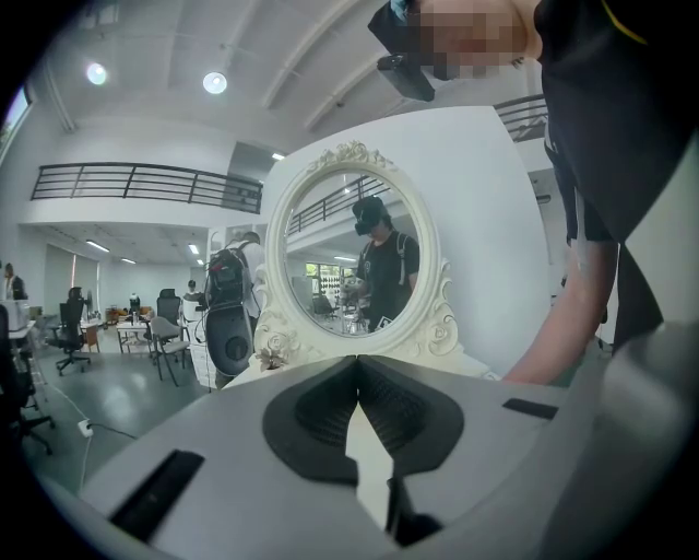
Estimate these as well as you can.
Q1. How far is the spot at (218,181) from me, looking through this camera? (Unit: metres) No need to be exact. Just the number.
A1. 4.37

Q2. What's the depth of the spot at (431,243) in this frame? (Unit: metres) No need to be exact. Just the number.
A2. 0.71

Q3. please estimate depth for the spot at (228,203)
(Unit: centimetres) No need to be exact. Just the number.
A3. 469

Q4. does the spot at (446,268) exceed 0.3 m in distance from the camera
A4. Yes

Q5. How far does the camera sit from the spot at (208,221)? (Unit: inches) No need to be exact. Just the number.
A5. 162

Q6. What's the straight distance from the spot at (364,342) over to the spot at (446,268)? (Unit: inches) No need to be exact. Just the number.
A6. 20

